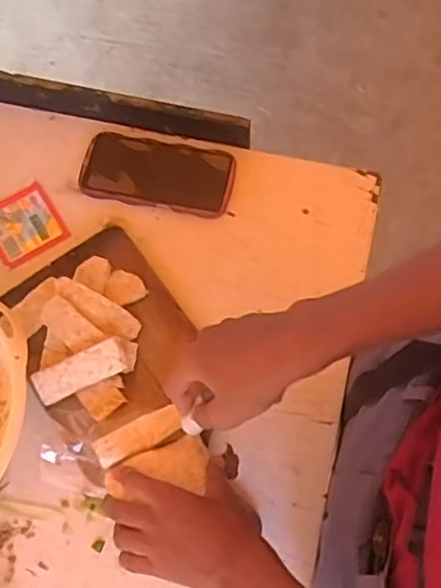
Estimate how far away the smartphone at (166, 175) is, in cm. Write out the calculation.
Edges: (83, 160), (231, 187)
Real size across the line of sight ~ 16.8 cm
Size in the image = sqrt((231 - 83)**2 + (187 - 160)**2) = 150 px
Focal length ~ 640 px
Depth = focal length * real size / size in the image = 640 * 16.8 / 150 = 71.7 cm
